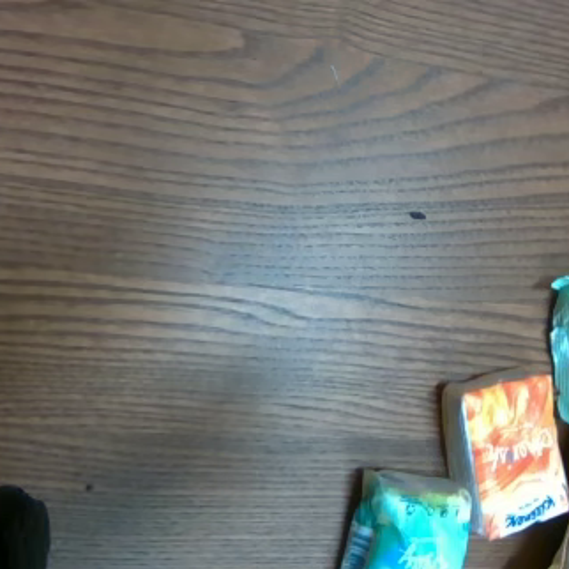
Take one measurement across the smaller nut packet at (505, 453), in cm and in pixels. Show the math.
Real size ≈ 5.5 cm
Edge pixels: (447, 463), (557, 446)
Size in pixels = sqrt((557 - 447)^2 + (463 - 446)^2) = 111 px
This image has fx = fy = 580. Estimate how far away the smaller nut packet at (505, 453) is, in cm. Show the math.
Depth = focal length * real size / size in pixels = 580 * 5.5 / 111 = 28.7 cm
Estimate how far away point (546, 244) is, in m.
0.312
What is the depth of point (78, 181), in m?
0.256
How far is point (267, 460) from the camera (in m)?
0.277
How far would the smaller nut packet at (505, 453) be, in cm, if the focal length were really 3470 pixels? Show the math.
Depth = focal length * real size / size in pixels = 3470 * 5.5 / 111 = 171.9 cm
